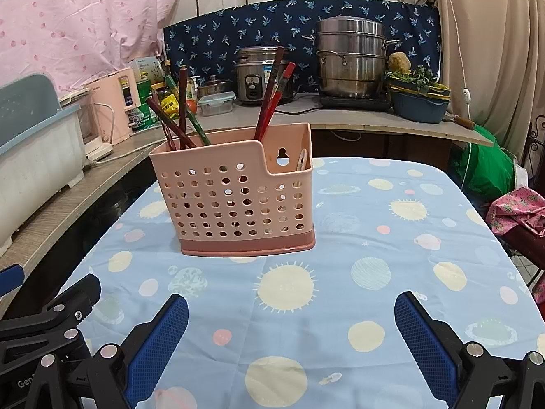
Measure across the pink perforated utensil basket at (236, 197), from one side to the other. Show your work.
Actual size ≈ 16.0 cm
Edge pixels: (228, 129), (241, 256)
Apparent size = √((241 − 228)² + (256 − 129)²) = 128 px
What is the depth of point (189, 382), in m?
0.187
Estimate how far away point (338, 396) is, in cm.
17.4
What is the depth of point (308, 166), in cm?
28.4
